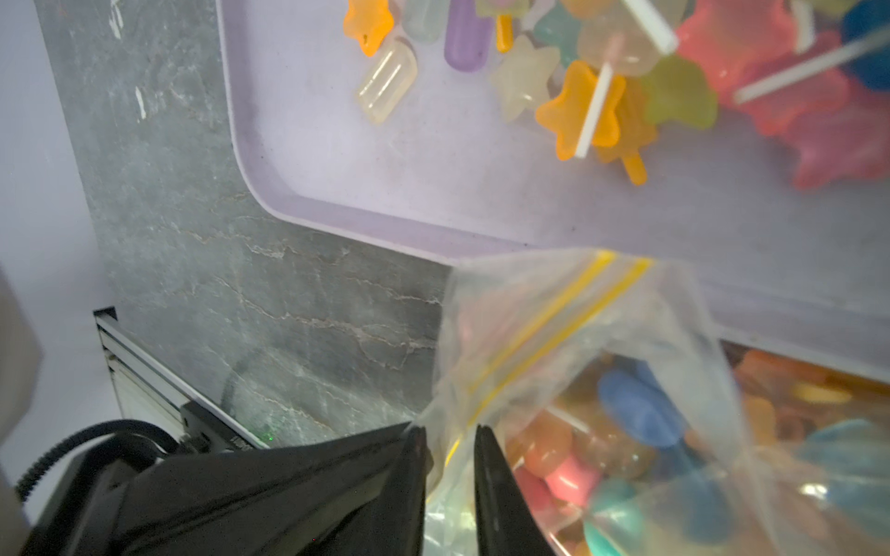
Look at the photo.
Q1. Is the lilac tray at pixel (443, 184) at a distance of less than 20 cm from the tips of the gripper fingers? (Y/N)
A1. Y

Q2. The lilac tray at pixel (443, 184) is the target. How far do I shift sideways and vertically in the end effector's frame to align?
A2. left by 0.2 cm, up by 6.3 cm

